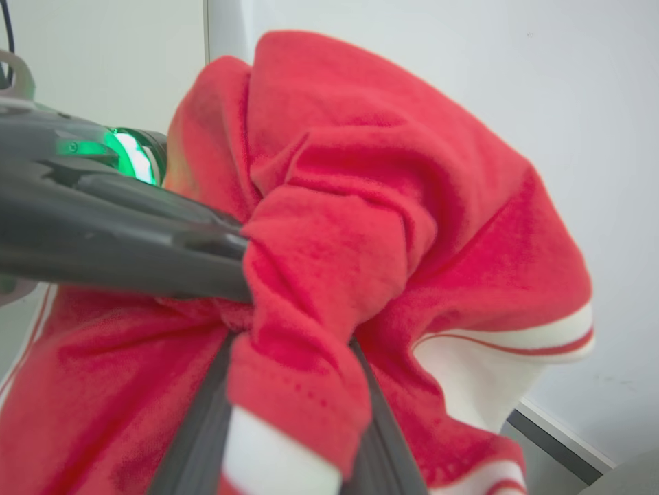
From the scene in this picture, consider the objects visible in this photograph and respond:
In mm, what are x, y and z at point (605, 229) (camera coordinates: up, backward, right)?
(23, -469, 368)

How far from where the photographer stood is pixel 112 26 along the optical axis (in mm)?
570

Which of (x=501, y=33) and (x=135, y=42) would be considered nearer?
(x=501, y=33)

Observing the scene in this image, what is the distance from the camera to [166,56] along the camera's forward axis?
661 millimetres

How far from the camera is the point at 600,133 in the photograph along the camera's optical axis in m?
0.45

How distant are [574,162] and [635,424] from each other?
39.7cm

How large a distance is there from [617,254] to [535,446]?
0.39 metres

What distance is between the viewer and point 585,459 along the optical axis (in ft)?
1.78

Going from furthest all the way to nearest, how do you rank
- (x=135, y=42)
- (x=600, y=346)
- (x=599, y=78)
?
(x=135, y=42) > (x=600, y=346) > (x=599, y=78)

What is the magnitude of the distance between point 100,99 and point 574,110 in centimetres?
76.2

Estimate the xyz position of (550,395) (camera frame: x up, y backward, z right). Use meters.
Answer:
(-0.255, -0.576, 0.382)

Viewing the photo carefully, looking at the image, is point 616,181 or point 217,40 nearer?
point 616,181

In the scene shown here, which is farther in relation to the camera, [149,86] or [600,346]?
[149,86]

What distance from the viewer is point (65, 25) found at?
0.51 m

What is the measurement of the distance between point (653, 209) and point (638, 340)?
7.15 inches

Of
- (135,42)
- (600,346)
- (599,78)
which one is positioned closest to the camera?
(599,78)

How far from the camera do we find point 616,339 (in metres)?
0.49

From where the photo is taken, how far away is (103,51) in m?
0.57

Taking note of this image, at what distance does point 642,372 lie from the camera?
0.47m

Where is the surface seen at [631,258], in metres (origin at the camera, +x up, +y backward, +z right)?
(-0.015, -0.453, 0.394)

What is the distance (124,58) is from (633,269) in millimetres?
884

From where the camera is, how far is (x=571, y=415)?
55.8 cm

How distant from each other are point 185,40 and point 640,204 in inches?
32.24
